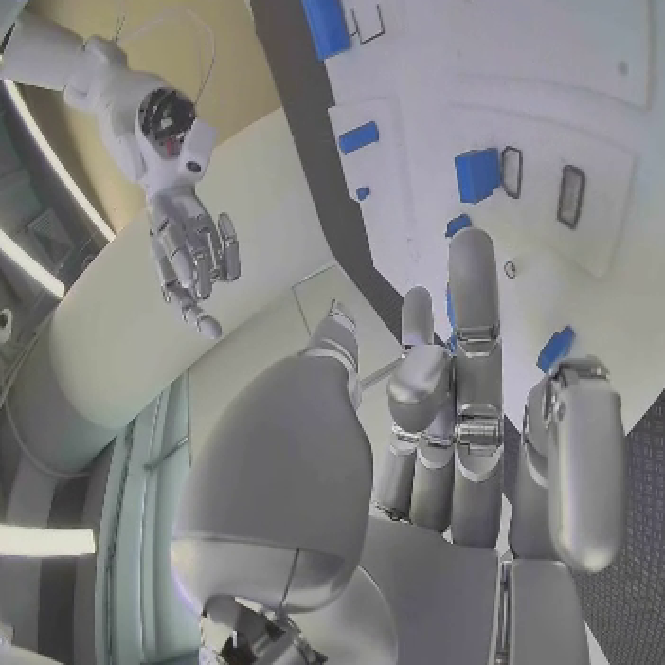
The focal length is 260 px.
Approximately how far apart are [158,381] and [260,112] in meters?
1.246

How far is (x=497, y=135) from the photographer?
106 mm

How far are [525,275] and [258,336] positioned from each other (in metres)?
1.468

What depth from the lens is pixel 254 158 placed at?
1249mm

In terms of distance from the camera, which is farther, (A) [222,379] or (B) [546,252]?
(A) [222,379]

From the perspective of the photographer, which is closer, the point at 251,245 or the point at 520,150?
the point at 520,150

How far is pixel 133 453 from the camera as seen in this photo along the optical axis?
4.716 ft

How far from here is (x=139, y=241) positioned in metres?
0.950

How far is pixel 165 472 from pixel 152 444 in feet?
0.949

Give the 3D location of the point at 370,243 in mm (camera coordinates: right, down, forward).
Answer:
(55, -109, 384)

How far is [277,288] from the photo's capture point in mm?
1638

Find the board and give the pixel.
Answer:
(531, 105)

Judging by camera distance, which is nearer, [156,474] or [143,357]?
[143,357]

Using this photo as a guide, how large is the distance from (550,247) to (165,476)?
6.653 feet

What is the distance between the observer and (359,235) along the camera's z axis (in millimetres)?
433

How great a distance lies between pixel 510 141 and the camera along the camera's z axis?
100mm

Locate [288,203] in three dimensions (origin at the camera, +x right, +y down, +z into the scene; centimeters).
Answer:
(-26.0, -60.1, 145.2)

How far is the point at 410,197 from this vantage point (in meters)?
0.227
